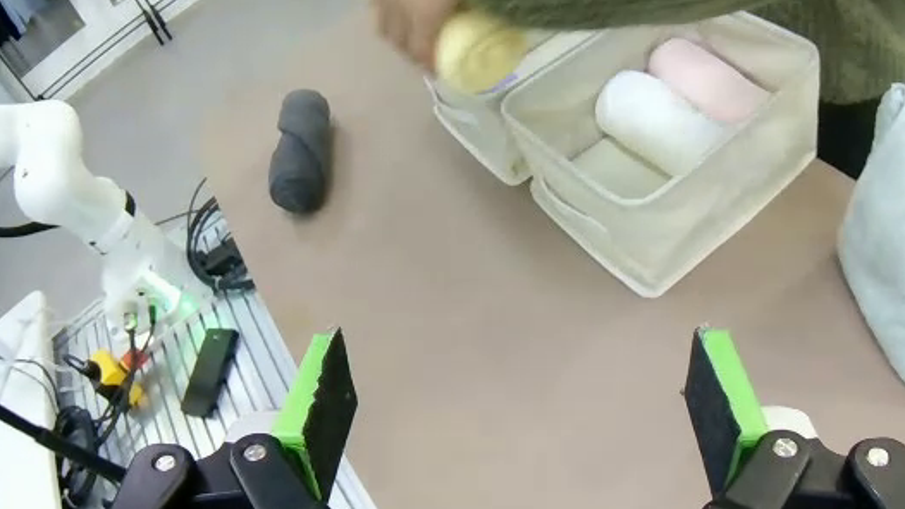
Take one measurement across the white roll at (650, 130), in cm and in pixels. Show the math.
True size: about 8.0 cm
Opposite edges: (636, 152), (675, 94)
Size in the image = sqrt((675 - 636)^2 + (152 - 94)^2) = 70 px
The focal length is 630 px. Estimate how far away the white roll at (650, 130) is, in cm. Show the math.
Depth = focal length * true size / size in the image = 630 * 8.0 / 70 = 72.0 cm
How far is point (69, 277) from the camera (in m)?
2.415
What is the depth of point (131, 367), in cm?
85.3
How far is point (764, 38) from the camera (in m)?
0.634
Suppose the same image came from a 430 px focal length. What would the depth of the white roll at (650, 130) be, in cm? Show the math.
Depth = focal length * true size / size in the image = 430 * 8.0 / 70 = 49.1 cm
